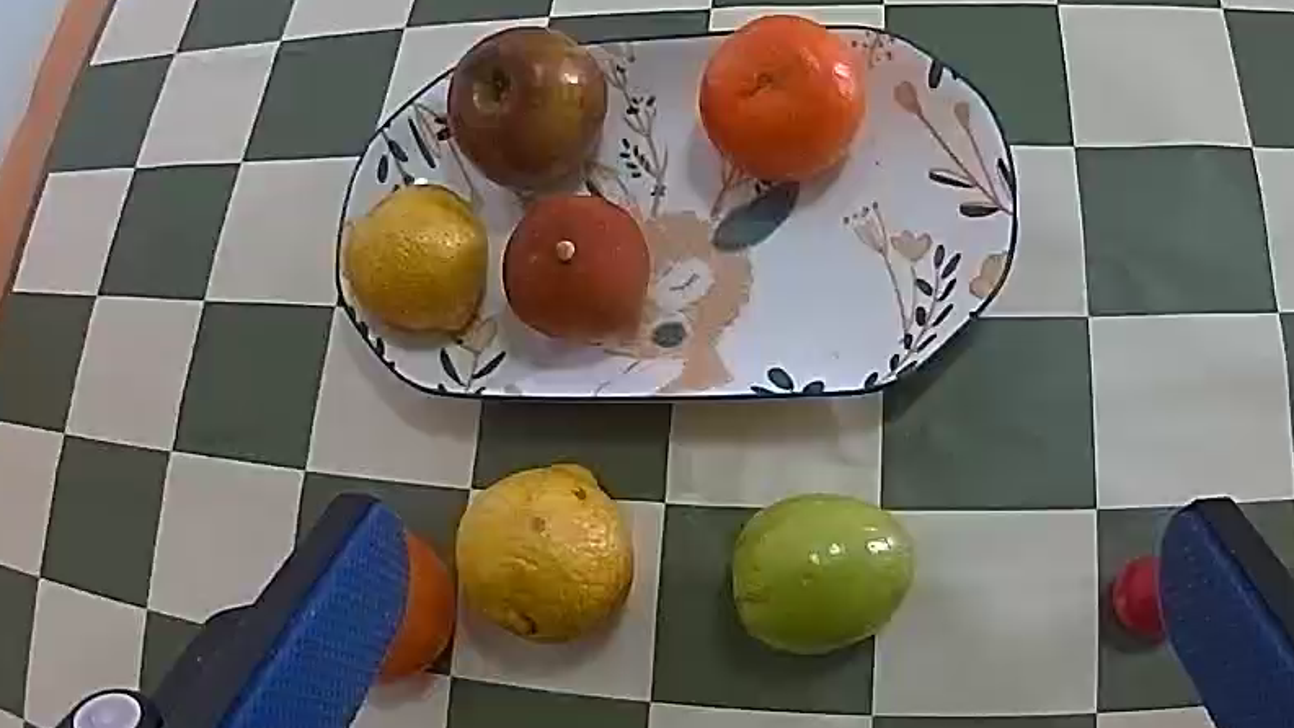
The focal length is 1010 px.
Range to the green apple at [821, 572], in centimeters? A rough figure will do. 29 cm or so.
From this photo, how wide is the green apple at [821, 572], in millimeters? I'd estimate 57 mm.
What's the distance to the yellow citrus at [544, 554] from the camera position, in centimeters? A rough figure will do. I'd say 29 cm.
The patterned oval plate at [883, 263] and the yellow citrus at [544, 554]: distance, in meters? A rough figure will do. approx 0.16 m
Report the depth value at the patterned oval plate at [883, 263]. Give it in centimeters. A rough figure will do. I'd estimate 38 cm.
